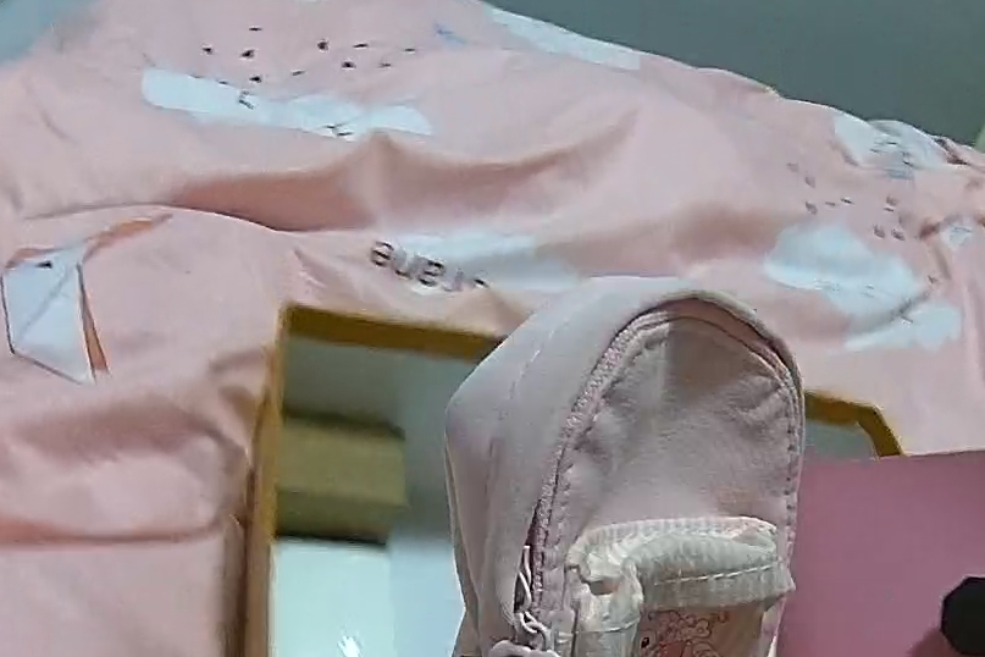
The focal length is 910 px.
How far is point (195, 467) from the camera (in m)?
0.380
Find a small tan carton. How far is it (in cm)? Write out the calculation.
Location: (341, 465)
Opposite edges: (334, 540), (344, 417)
Size in the image = sqrt((344 - 334)^2 + (540 - 417)^2) = 123 px
Physical size ≈ 5.4 cm
Depth = focal length * physical size / size in the image = 910 * 5.4 / 123 = 40.0 cm
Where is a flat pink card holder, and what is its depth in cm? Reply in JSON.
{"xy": [914, 574], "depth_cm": 21.2}
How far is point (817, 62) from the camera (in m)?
1.919
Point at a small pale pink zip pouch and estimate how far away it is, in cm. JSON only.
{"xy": [625, 501], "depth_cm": 13.6}
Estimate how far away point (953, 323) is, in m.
0.821
